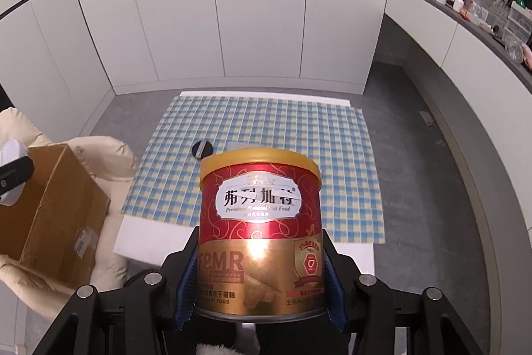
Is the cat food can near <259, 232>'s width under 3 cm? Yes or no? no
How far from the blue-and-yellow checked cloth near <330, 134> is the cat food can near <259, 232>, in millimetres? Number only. 564
